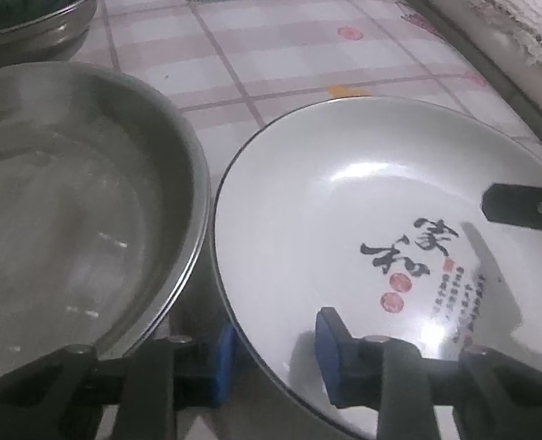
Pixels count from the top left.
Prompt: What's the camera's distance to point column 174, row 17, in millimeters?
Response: Somewhere near 348 mm.

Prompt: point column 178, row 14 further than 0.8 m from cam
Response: no

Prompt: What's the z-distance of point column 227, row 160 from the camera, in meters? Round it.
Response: 0.24 m or so.

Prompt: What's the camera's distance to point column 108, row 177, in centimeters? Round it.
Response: Roughly 22 cm from the viewpoint.

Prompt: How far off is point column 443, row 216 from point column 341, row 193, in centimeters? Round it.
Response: That's roughly 5 cm.

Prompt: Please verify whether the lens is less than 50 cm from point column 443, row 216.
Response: yes

